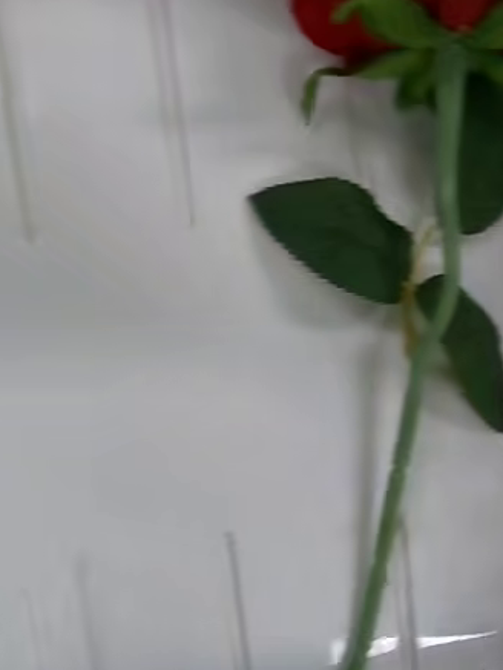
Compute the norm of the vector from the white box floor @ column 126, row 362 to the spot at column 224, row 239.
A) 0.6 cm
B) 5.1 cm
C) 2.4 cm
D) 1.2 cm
B
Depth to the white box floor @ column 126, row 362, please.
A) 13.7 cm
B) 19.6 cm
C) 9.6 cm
B
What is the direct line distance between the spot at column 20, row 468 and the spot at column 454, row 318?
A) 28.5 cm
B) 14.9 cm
B
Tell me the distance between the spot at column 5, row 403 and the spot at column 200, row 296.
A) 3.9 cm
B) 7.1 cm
B
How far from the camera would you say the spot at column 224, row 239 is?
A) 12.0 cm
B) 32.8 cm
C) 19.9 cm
C
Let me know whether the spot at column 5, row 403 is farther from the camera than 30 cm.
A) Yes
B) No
B
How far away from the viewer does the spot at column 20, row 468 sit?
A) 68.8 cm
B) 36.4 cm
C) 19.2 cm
C
